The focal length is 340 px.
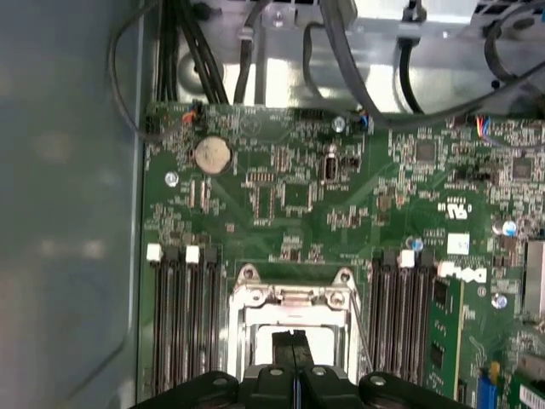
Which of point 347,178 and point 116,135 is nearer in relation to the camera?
point 116,135

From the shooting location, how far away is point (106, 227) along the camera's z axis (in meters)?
0.158

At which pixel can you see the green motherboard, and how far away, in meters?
(289, 196), 0.195 meters

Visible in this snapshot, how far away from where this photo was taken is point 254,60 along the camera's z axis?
20.8 centimetres

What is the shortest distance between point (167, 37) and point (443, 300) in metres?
0.219

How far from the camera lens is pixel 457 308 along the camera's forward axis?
16.6cm

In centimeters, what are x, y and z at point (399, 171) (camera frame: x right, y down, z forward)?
(7.5, -2.1, 19.6)

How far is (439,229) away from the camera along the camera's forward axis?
0.645 ft

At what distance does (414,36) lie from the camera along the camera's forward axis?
4.86 inches

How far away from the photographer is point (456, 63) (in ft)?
0.682

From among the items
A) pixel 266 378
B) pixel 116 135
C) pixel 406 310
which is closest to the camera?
pixel 266 378

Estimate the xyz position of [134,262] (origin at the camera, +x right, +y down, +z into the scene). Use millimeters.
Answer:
(-76, 30, 188)

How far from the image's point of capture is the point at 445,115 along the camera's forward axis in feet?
0.612

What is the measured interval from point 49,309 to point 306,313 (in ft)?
0.405

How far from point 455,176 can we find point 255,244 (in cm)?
12.2

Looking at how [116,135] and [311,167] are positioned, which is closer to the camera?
[116,135]

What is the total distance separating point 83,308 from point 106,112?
8.7cm

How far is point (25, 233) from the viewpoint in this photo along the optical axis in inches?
4.21
